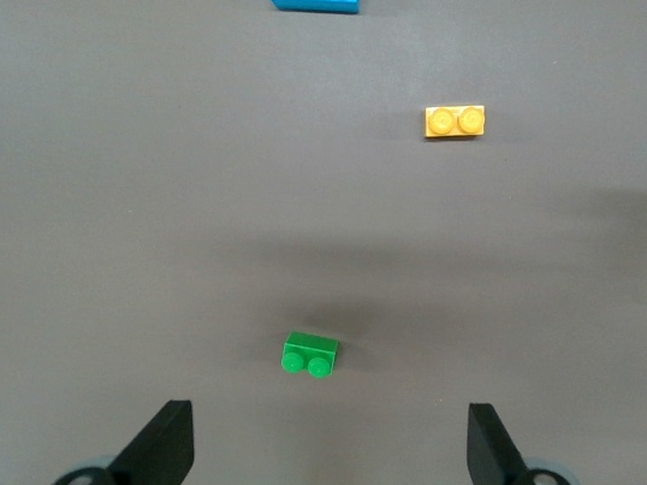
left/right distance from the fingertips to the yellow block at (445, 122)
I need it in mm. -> Approximately 97 millimeters right.
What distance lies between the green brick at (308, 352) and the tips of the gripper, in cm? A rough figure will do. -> Estimated at 41 centimeters.
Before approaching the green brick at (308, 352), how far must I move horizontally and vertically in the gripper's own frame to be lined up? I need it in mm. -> Move 55 millimeters left and 111 millimeters down.
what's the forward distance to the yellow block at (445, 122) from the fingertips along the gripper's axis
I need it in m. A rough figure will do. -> Around 0.34 meters to go.
